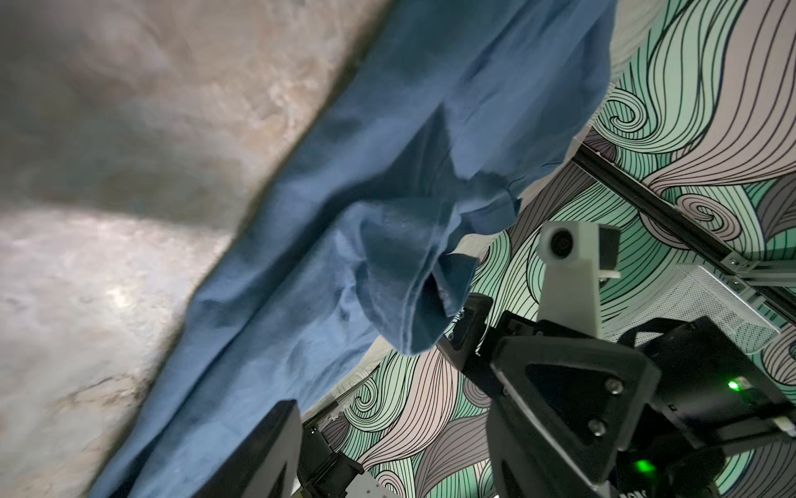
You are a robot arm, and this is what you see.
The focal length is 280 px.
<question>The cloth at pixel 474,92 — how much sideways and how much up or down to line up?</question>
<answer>Aiming the tool tip at the cloth at pixel 474,92 without moving forward requires 0.032 m right and 0.091 m up.</answer>
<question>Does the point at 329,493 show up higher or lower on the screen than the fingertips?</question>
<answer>In the picture, the point at 329,493 appears lower than the fingertips.</answer>
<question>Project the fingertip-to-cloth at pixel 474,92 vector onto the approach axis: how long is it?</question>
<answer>For the fingertips to be even with the cloth at pixel 474,92, the arm must advance 0.062 m.</answer>
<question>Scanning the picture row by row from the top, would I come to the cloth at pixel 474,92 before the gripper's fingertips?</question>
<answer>Yes.</answer>
